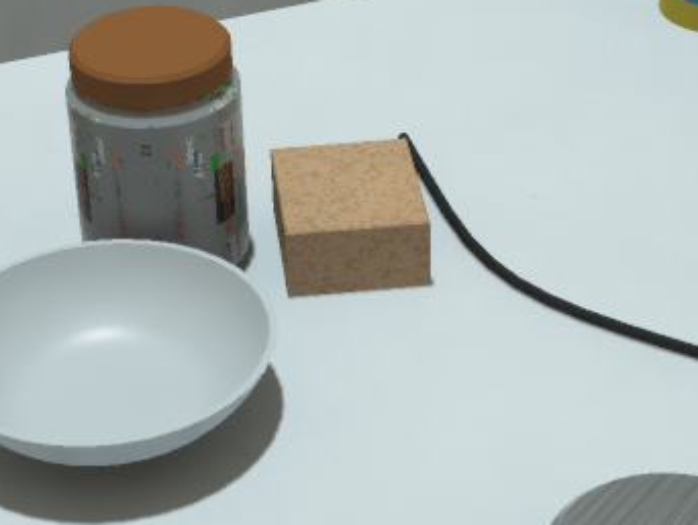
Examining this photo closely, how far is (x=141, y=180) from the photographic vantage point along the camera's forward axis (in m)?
0.795

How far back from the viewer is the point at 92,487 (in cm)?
73.0

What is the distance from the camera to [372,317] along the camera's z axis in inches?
32.10

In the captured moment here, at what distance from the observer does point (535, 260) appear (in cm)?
84.7

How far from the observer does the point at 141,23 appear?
2.663 ft

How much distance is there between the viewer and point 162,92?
777 millimetres
